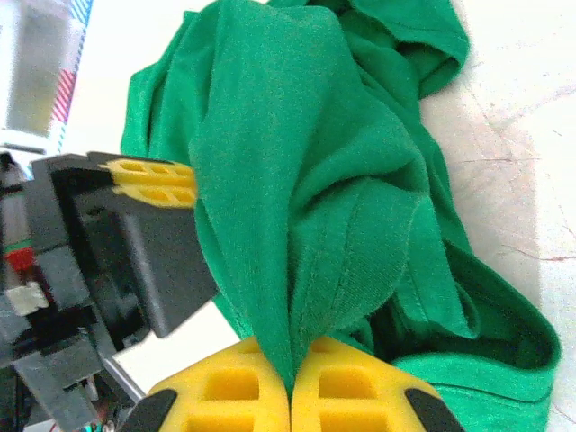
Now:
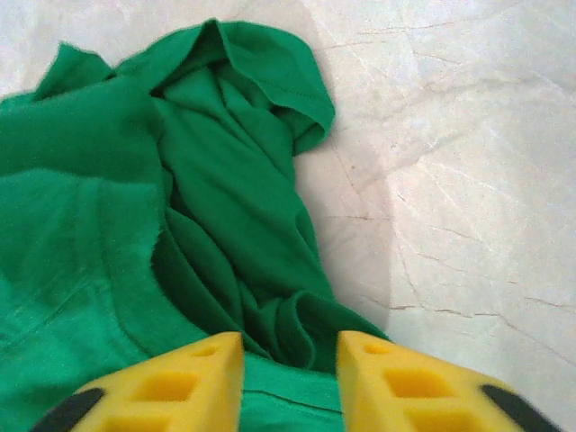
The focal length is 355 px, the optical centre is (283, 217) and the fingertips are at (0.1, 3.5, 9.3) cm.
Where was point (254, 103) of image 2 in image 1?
[378, 45]
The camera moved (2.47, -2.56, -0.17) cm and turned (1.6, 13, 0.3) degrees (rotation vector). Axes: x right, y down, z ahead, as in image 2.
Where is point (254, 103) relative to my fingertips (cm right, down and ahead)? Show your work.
Same point in image 1: (378, 45)
Lens distortion: small
Without the rotation = (378, 45) rotated by (-1.6, -13, -0.3) degrees = (294, 62)
Parallax in y = 62 - 103 = -41 px
Pixels from centre = 62 - 217 = -155 px
Depth = (focal length · move down - pixels from centre · move ahead) / parallax = (355 · (-2.56) - (-155) · (-0.17)) / (-41) = (-908.8 - 26.35) / (-41) = -935.15 / (-41) = 22.8 cm
Right of the camera = (x - centre x) · depth / focal length = (254 - 283) · 22.8 / 355 = -1.9 cm
Down from the camera = (y - centre y) · depth / focal length = (103 - 217) · 22.8 / 355 = -7.3 cm
Offset = (right, down, depth) - fingertips = (-1.9, -7.3, 22.8) - (0.1, 3.5, 9.3) = (-2.0, -10.8, 13.5) cm
Is that point where the fingertips would close? no
